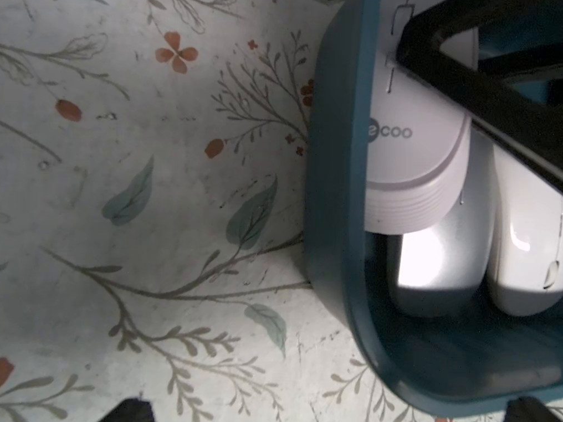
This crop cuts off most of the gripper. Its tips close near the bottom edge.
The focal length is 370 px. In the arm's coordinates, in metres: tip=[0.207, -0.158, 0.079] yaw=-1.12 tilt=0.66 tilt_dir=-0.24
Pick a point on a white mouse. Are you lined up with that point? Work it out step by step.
White mouse: pixel (419, 149)
Where the gripper would land if it went straight down: (251, 337)
Offset right in the image ≈ 0.043 m
Offset up in the image ≈ 0.069 m
Image right, in the arm's axes = (cos(yaw), sin(yaw)) = (cos(-1.12), sin(-1.12)) = (0.436, -0.900)
Image up, in the arm's axes = (-sin(yaw), cos(yaw)) = (0.900, 0.436)
Move = offset right × image right + offset up × image up = 0.043 × (0.436, -0.900) + 0.069 × (0.900, 0.436) = (0.081, -0.009) m
Target = tip + move = (0.207, -0.158) + (0.081, -0.009) = (0.288, -0.167) m
Length of the move = √(0.081² + (-0.009)²) = 0.081 m
Lined up (within 0.02 m)? 0.081 ≥ 0.02, so no
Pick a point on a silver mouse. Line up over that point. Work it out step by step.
Silver mouse: pixel (436, 264)
Where the gripper would land if it went straight down: (251, 337)
Offset right in the image ≈ 0.077 m
Offset up in the image ≈ 0.027 m
Image right, in the arm's axes = (cos(yaw), sin(yaw)) = (cos(-1.12), sin(-1.12)) = (0.436, -0.900)
Image up, in the arm's axes = (-sin(yaw), cos(yaw)) = (0.900, 0.436)
Move = offset right × image right + offset up × image up = 0.077 × (0.436, -0.900) + 0.027 × (0.900, 0.436) = (0.058, -0.058) m
Target = tip + move = (0.207, -0.158) + (0.058, -0.058) = (0.265, -0.216) m
Length of the move = √(0.058² + (-0.058)²) = 0.082 m
Lined up already (within 0.02 m)? 0.082 ≥ 0.02, so no
